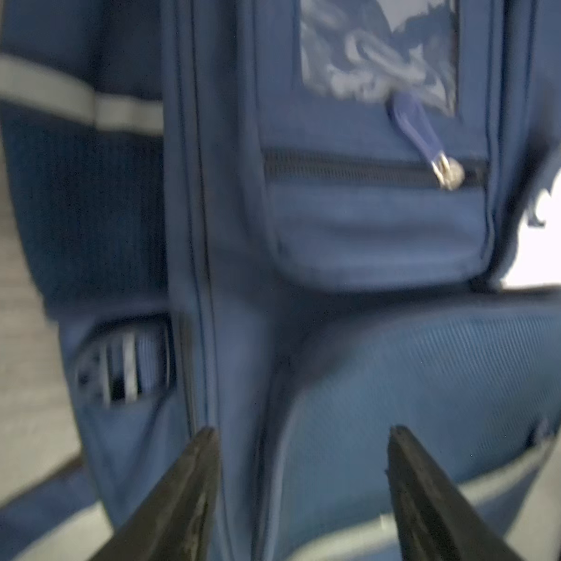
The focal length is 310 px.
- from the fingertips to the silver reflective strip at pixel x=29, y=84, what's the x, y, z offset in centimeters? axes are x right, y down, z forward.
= [-8.8, -10.8, 0.8]
